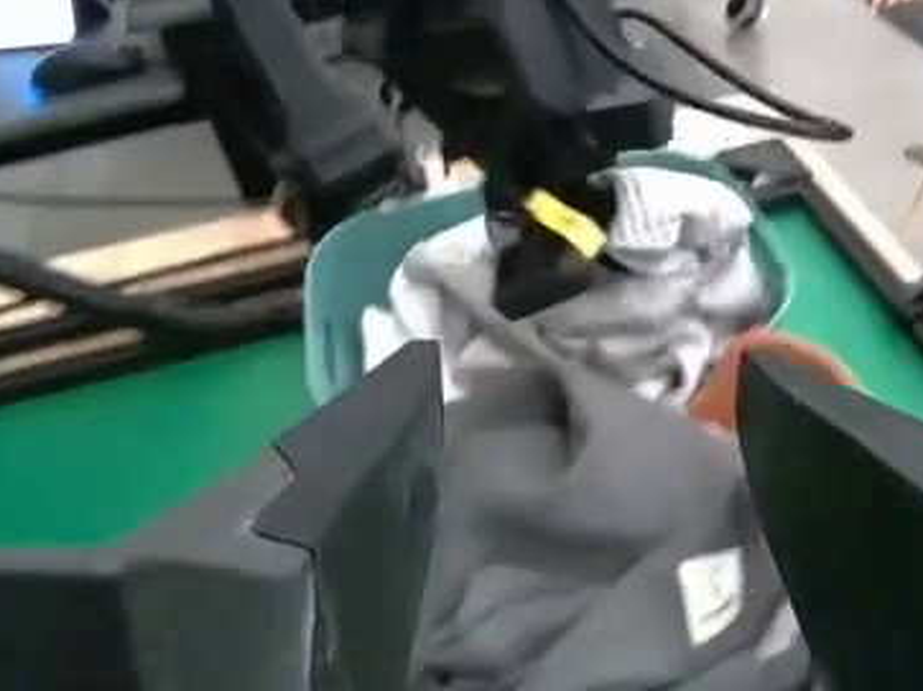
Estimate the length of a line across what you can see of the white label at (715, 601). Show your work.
True size ≈ 2.8 cm
Opposite edges: (708, 555), (720, 630)
Apparent size = √((720 − 708)² + (630 − 555)²) = 76 px
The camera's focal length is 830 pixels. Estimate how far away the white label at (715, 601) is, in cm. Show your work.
Distance from the camera = focal length × true size / apparent size = 830 × 2.8 / 76 = 30.6 cm
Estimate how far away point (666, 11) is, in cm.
283.1
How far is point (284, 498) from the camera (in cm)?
6.4
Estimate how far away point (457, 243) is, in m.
0.50
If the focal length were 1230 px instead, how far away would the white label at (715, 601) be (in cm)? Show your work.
Distance from the camera = focal length × true size / apparent size = 1230 × 2.8 / 76 = 45.3 cm
